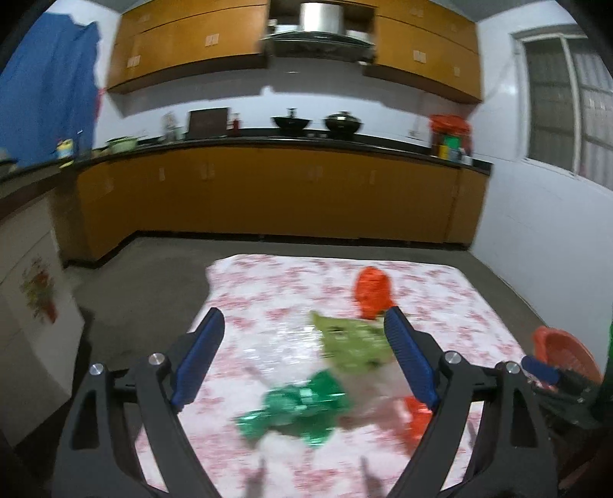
Prompt: Looking at this photo, what's the depth of the flowered tabletop located at (268, 276), in feet? Answer in JSON.
Response: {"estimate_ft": 1.5}

Prompt: What is the distance between the camera and the spot at pixel (271, 66), in feet? Answer in JSON.
Response: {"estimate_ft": 5.4}

Prompt: Between the dark green wrapper located at (295, 402) and the spot at pixel (277, 88), how much farther out is the latter, in feet? Answer in JSON.
Response: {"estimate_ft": 5.1}

Prompt: Need depth of the spot at pixel (369, 74) from the camera. Use feet. Answer in JSON.
Response: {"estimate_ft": 5.4}

